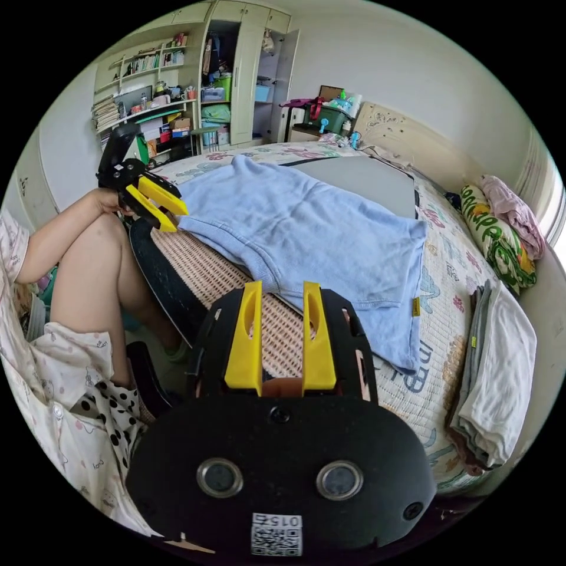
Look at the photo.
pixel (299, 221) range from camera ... 50.3 centimetres.
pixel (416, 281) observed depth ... 44.7 centimetres.
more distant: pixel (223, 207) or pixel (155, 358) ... Pixel (155, 358).
